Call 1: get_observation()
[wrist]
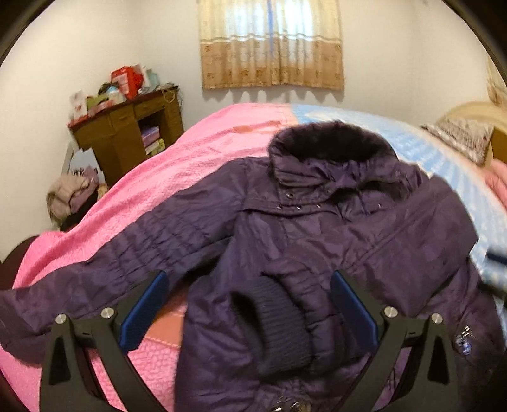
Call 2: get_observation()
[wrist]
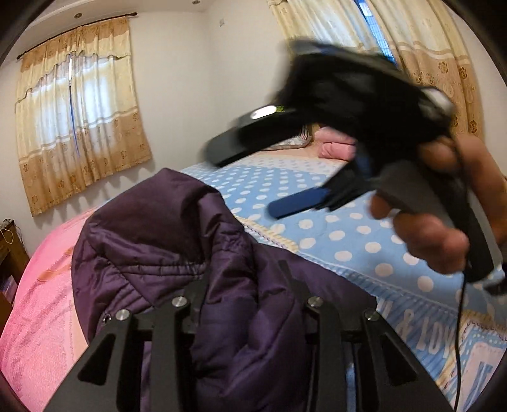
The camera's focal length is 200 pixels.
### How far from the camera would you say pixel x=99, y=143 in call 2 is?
130.2 centimetres.

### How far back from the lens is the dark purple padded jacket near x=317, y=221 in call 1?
22.4 centimetres.

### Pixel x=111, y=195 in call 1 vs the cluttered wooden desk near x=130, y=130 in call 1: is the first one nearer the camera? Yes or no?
Yes.

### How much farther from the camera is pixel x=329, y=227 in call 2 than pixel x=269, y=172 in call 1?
6.5 centimetres.

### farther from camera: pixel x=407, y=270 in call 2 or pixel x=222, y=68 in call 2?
Pixel x=222, y=68 in call 2.

